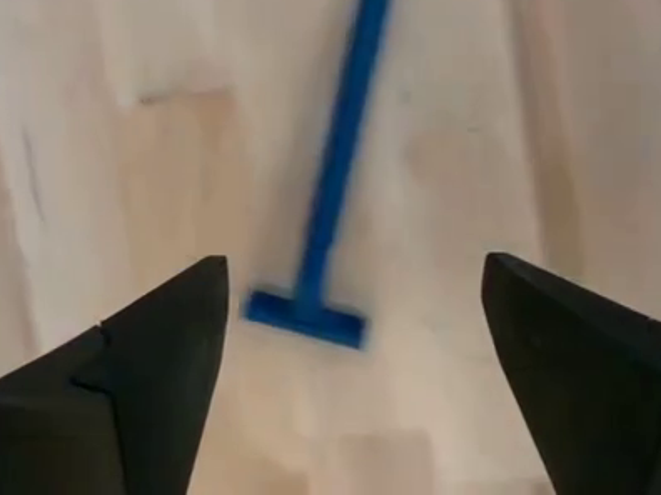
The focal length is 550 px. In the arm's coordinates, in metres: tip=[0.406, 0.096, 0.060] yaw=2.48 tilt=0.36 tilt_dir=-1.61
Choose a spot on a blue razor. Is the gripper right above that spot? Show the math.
Blue razor: at (331, 174)
Going straight down, the gripper lands at: (396, 240)
Offset right in the picture ≈ -0.021 m
Offset up in the picture ≈ 0.020 m
Picture right, in the arm's axes = (cos(yaw), sin(yaw)) = (cos(2.48), sin(2.48)) = (-0.789, 0.614)
Picture up, in the arm's axes = (-sin(yaw), cos(yaw)) = (-0.614, -0.789)
Move = offset right × picture right + offset up × picture up = -0.021 × (-0.789, 0.614) + 0.020 × (-0.614, -0.789) = (0.004, -0.029) m
Goal = tip + move = (0.406, 0.096) + (0.004, -0.029) = (0.410, 0.067) m
Length of the move = √(0.004² + (-0.029)²) = 0.029 m
Lined up (within 0.02 m)? 0.029 ≥ 0.02, so no
